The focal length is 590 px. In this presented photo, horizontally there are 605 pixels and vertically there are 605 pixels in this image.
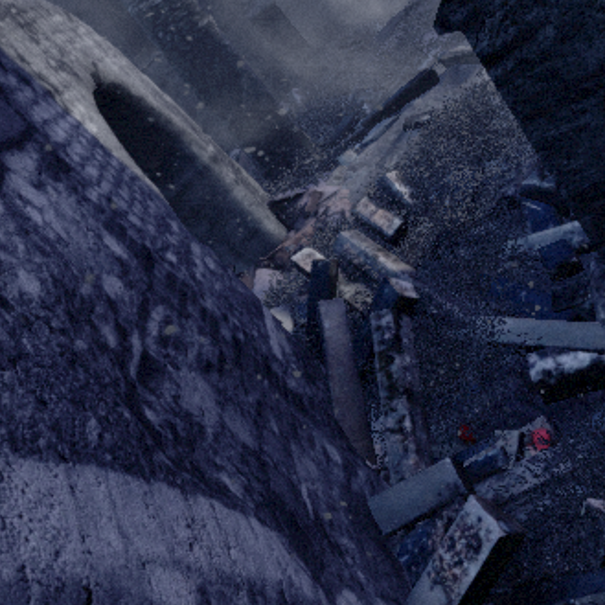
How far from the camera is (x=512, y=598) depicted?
9.06ft

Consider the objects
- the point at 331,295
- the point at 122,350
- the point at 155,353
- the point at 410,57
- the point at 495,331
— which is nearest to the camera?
the point at 122,350

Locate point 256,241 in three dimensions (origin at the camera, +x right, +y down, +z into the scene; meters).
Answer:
(-0.56, -0.80, 7.31)

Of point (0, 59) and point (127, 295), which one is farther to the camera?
point (0, 59)

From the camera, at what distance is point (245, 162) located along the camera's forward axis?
10.1 metres

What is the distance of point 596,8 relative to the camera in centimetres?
223

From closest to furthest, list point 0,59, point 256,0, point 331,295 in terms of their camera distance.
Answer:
point 0,59 < point 331,295 < point 256,0

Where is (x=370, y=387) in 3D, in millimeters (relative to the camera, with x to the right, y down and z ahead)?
(506, 573, 4460)

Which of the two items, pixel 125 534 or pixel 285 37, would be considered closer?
pixel 125 534

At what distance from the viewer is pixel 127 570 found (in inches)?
59.0

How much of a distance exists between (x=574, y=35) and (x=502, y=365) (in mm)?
2095

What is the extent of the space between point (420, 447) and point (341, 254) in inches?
85.5

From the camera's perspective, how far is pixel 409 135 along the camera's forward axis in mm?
7171

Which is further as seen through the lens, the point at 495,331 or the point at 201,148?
the point at 201,148

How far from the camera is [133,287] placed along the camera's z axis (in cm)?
272

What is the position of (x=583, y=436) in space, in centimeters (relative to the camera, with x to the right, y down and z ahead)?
(145, 66, 313)

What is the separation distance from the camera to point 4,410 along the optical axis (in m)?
1.49

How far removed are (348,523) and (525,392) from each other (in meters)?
1.40

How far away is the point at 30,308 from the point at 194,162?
5160mm

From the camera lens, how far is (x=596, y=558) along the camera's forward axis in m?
2.65

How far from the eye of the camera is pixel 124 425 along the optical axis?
1.87m

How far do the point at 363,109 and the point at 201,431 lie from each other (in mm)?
7389

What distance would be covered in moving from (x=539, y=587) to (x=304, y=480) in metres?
1.10
